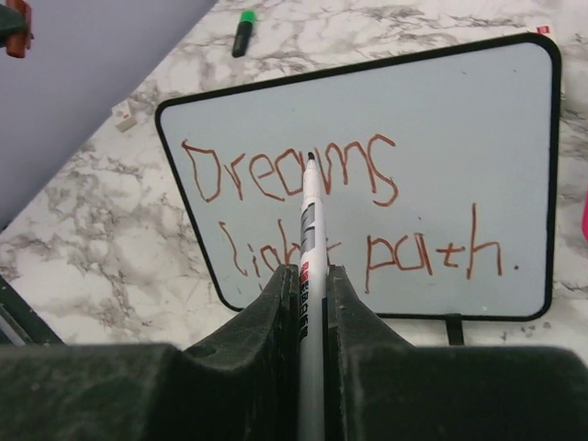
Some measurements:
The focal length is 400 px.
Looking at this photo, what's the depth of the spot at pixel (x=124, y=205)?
Depth: 59.2 cm.
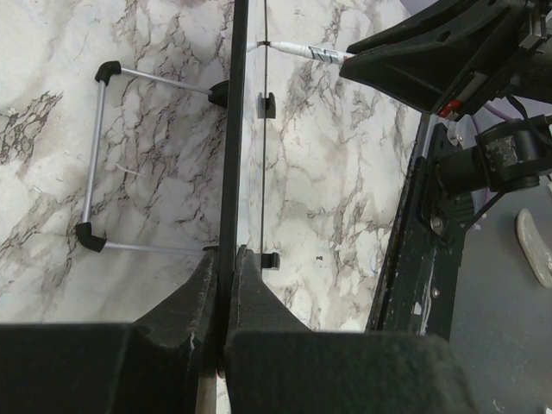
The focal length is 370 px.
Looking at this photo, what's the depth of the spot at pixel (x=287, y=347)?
Depth: 3.5 cm.
